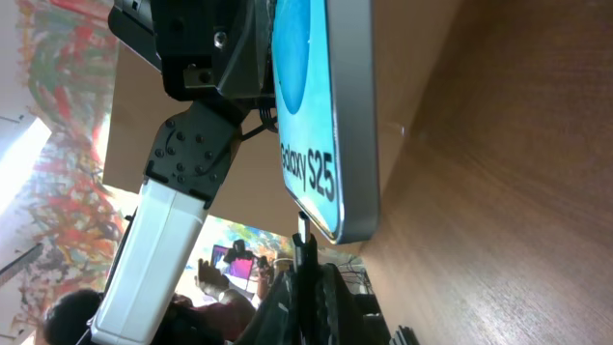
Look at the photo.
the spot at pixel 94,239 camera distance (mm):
2384
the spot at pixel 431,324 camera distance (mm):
541
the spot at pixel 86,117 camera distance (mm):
2130
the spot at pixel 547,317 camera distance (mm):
353
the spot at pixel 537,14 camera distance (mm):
492
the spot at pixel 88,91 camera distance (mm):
2087
